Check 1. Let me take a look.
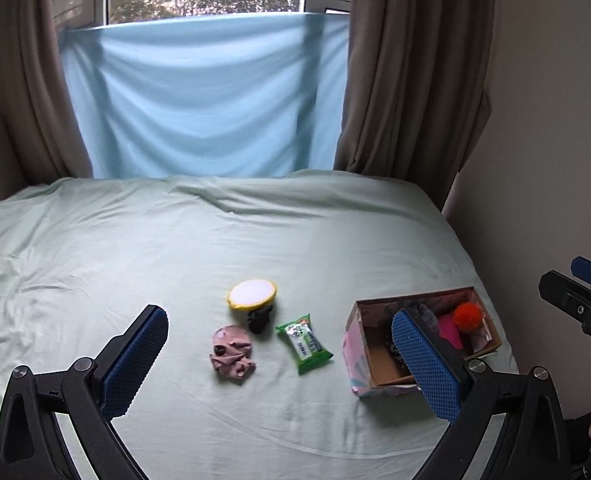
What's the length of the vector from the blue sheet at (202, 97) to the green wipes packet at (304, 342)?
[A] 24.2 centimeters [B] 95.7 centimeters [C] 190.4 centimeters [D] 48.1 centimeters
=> B
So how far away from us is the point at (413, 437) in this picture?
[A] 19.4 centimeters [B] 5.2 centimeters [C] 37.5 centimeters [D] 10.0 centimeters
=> C
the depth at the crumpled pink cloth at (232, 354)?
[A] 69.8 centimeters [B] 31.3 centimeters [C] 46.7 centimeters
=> C
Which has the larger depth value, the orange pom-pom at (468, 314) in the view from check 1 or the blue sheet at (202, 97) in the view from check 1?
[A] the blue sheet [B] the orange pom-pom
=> A
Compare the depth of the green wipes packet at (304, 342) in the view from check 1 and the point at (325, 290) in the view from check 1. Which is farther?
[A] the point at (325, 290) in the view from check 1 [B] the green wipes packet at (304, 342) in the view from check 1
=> A
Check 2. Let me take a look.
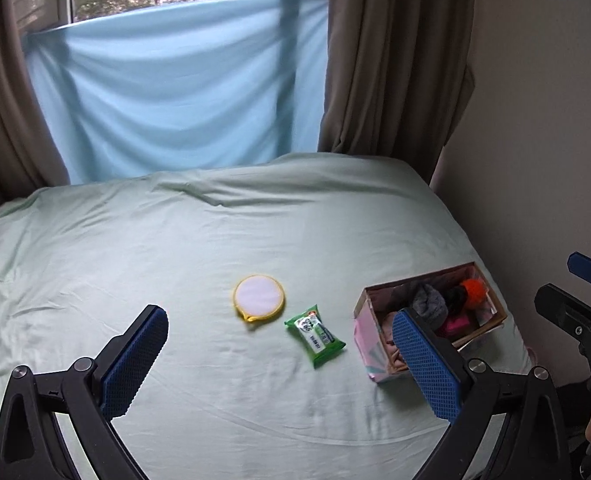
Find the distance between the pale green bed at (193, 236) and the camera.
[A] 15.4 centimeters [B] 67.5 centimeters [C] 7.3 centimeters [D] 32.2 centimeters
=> B
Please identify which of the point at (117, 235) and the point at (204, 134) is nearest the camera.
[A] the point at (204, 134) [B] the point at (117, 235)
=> B
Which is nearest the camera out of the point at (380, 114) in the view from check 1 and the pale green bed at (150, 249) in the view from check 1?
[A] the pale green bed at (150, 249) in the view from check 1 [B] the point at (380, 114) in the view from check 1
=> A
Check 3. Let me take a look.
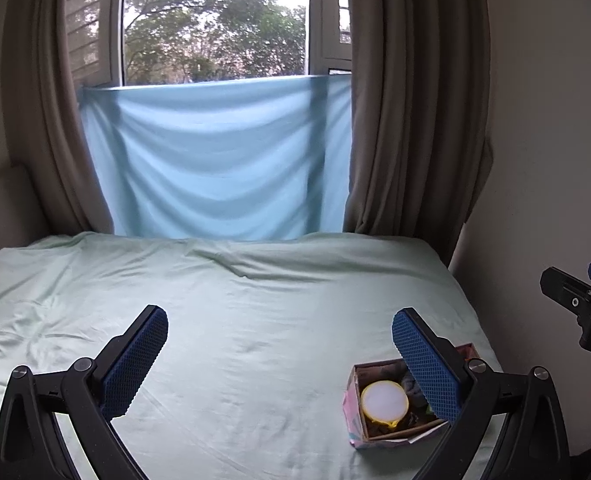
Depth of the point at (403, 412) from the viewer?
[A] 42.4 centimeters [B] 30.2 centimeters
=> A
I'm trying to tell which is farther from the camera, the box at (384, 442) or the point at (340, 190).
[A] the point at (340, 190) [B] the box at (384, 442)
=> A
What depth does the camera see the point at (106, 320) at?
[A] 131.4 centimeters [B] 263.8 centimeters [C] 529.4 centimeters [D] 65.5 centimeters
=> D
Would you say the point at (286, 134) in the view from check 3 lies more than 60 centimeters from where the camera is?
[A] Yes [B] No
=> A
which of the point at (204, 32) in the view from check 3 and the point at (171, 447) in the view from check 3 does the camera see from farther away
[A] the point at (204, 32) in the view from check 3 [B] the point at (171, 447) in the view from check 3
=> A
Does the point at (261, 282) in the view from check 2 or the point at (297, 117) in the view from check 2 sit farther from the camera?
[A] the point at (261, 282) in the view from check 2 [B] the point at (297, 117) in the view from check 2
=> B
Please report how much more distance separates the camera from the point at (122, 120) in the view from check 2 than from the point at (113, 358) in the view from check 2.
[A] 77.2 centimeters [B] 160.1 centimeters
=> A
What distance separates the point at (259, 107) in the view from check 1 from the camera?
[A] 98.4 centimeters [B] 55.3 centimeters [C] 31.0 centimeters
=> A
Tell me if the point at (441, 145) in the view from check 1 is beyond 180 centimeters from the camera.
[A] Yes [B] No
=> B
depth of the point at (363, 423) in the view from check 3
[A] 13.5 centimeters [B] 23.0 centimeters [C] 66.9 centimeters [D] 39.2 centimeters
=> D
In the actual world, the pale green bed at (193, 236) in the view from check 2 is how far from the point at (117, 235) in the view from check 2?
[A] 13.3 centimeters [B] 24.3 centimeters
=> B
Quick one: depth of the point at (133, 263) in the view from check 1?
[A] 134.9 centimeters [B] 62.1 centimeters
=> B
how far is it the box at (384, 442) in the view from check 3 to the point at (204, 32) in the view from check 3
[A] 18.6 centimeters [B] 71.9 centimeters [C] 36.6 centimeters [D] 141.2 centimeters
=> D
